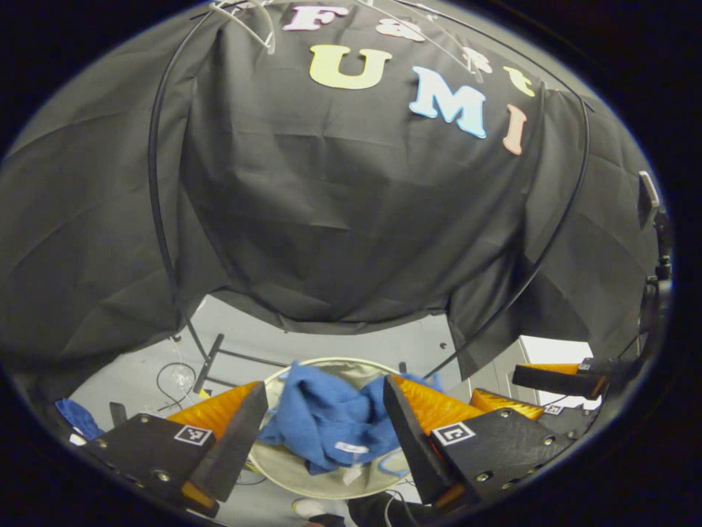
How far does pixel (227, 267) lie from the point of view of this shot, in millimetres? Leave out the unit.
1034
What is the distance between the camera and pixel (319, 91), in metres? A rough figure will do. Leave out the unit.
0.62
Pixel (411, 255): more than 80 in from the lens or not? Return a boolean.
False
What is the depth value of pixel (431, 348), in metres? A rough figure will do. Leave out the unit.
1.23
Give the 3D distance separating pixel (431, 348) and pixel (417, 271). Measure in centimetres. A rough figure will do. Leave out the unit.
57
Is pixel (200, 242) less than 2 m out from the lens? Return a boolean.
True
